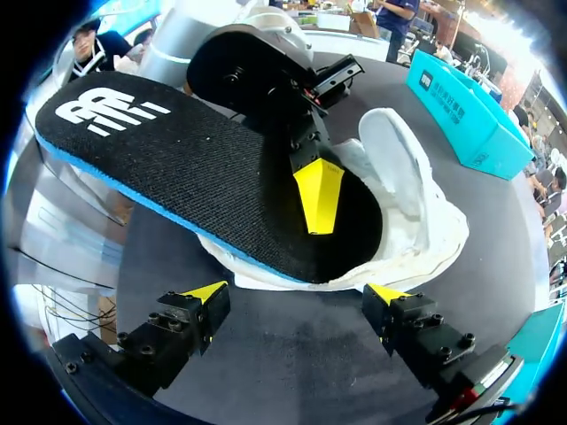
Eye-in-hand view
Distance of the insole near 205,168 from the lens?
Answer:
About 6.3 cm.
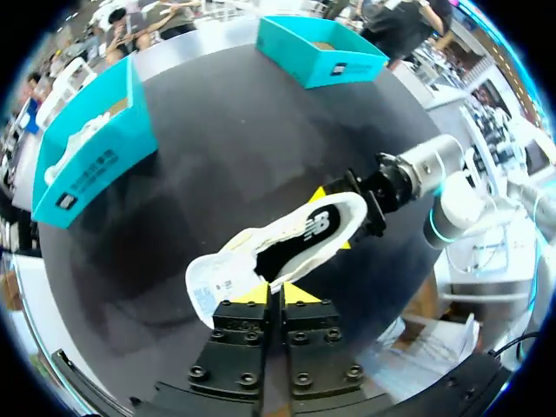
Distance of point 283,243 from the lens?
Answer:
About 30.0 cm.
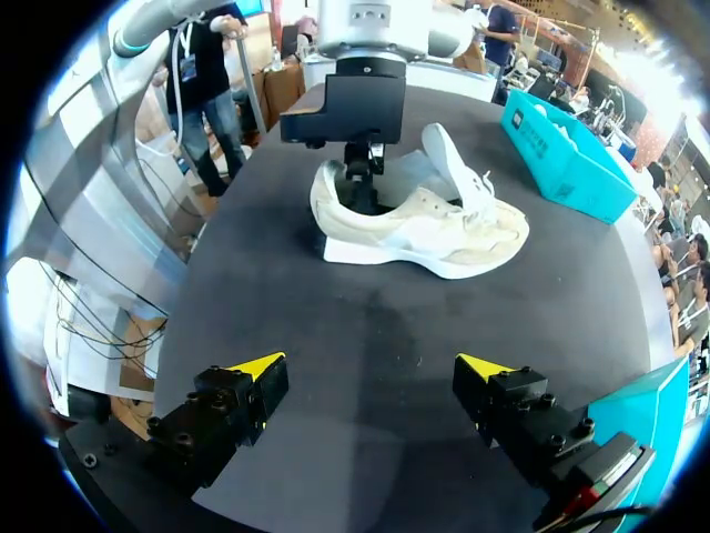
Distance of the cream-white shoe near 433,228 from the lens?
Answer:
About 24.1 cm.
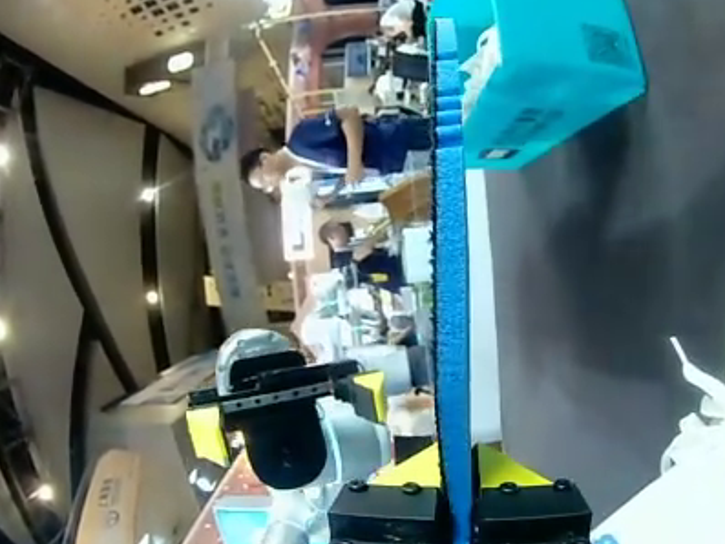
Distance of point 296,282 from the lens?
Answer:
About 678.5 cm.
